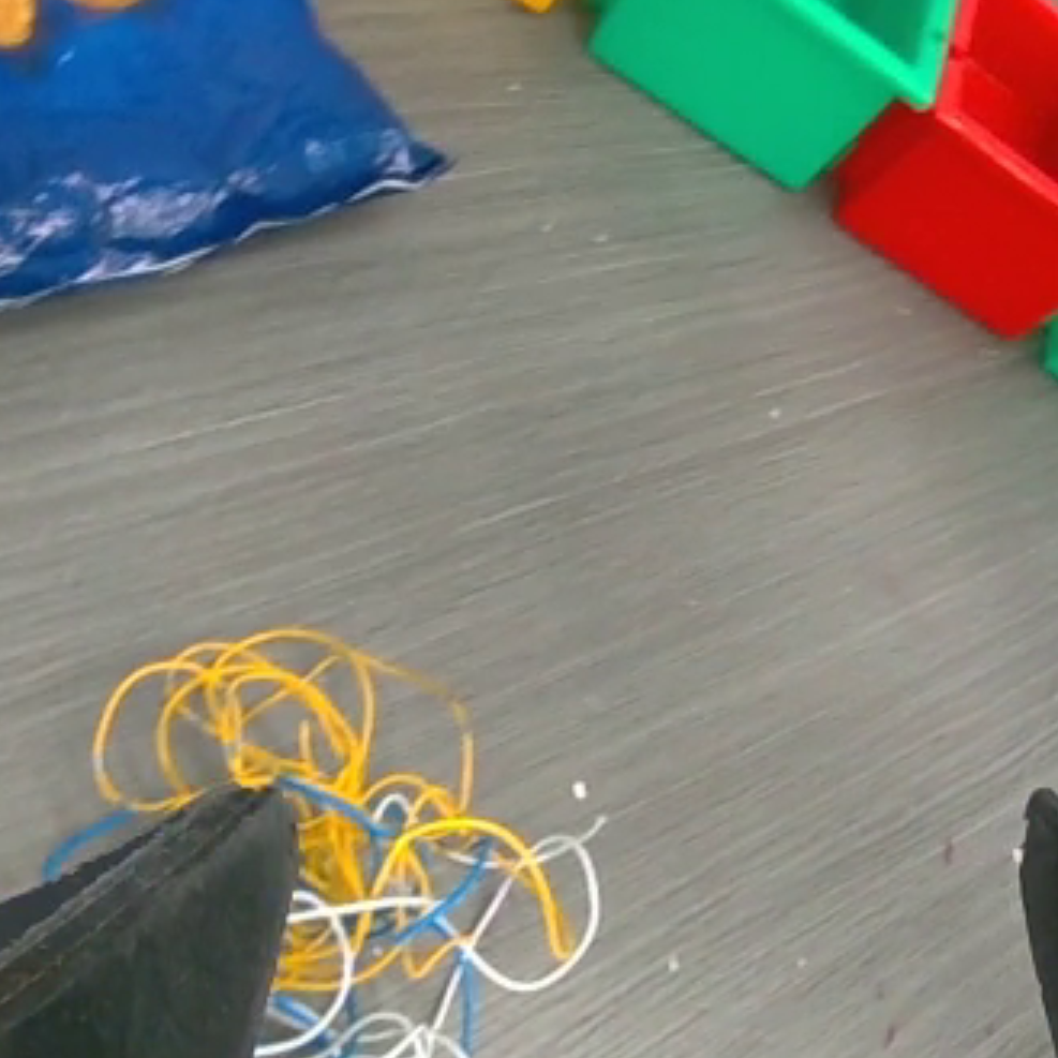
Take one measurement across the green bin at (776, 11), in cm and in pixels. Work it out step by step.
Actual span ≈ 13.2 cm
Edge pixels: (593, 36), (947, 36)
Apparent span = 947 - 593 = 354 px
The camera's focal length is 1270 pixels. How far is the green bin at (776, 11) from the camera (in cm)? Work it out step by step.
Distance from the camera = focal length * actual span / apparent span = 1270 * 13.2 / 354 = 47.4 cm
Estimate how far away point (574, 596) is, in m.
0.42
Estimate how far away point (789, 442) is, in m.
0.48
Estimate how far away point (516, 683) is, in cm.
39.6
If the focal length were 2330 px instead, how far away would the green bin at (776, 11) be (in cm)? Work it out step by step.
Distance from the camera = focal length * actual span / apparent span = 2330 * 13.2 / 354 = 86.9 cm
